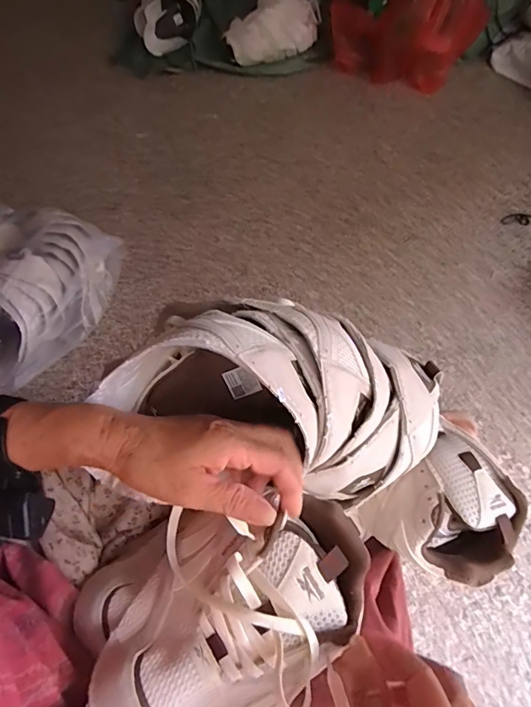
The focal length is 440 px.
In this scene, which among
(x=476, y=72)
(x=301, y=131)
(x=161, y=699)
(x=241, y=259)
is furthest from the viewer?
(x=476, y=72)

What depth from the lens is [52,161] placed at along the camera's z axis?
51.68 inches

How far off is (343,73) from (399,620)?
1428 mm

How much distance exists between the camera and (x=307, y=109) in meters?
1.254

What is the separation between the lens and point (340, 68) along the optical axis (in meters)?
1.339

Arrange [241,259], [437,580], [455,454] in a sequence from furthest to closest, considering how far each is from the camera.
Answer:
[241,259]
[437,580]
[455,454]

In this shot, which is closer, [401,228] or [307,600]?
[307,600]

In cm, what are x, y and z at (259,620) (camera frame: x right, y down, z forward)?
(-0.5, 17.5, 28.1)

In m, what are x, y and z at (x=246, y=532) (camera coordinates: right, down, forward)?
(-0.015, 0.127, 0.305)

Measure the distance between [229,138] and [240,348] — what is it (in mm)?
1097

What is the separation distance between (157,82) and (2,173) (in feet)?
1.828

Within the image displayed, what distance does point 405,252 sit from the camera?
107.8 centimetres

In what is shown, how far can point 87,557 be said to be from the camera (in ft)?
1.177

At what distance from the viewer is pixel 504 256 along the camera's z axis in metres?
1.090

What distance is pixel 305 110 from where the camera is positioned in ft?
4.114

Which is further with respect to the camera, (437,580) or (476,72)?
(476,72)

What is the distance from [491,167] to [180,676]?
132.2 centimetres

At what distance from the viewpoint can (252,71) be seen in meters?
1.308

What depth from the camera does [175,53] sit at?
1.308 m

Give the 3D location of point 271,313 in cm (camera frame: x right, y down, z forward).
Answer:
(0.3, -3.0, 34.5)

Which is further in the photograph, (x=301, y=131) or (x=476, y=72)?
(x=476, y=72)

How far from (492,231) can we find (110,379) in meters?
1.086

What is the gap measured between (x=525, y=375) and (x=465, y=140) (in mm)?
691
